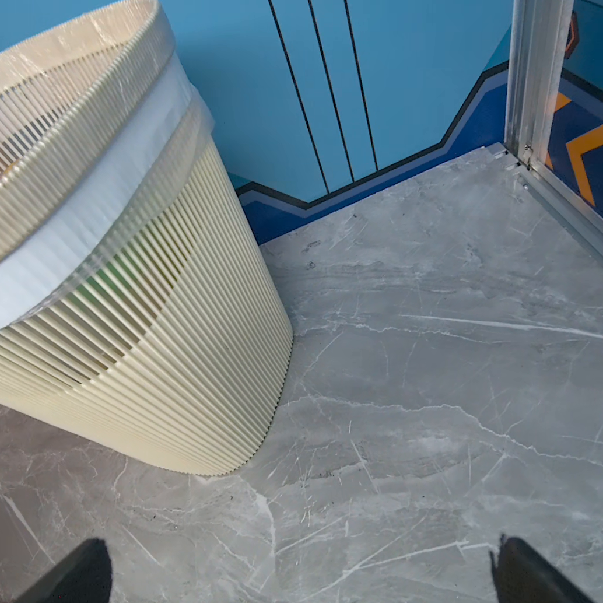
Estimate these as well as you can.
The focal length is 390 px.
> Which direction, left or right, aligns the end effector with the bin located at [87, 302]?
left
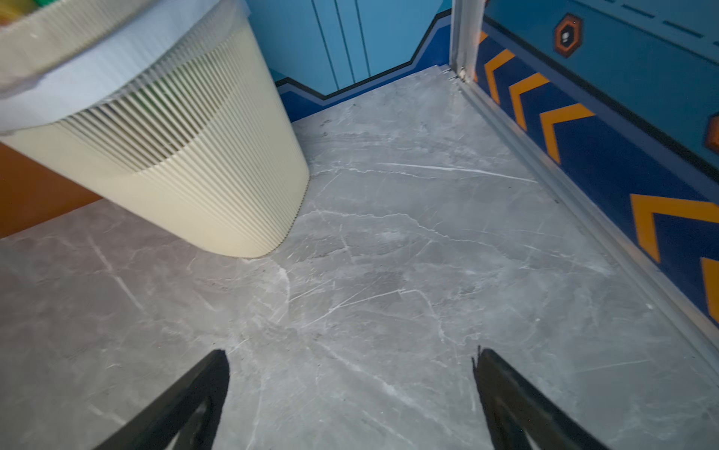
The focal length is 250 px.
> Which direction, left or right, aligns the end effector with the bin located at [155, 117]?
left
